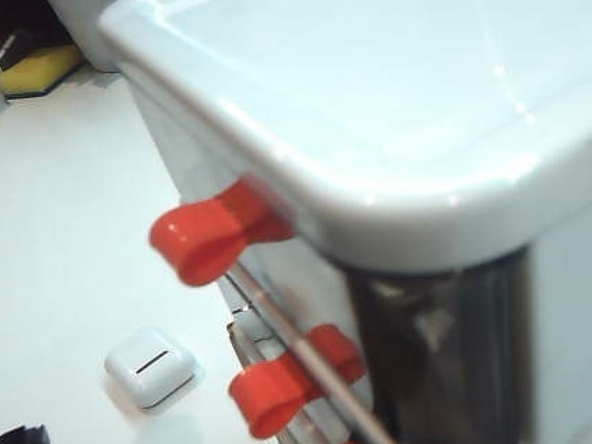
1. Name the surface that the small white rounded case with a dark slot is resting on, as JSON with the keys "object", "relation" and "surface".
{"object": "small white rounded case", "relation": "on", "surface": "white tabletop"}
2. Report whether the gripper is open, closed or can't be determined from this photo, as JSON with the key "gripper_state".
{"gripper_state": "can't be determined"}
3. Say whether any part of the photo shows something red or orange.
Yes, it does.
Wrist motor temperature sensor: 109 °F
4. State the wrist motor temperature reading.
109 °F
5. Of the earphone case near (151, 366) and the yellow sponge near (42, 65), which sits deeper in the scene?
yellow sponge
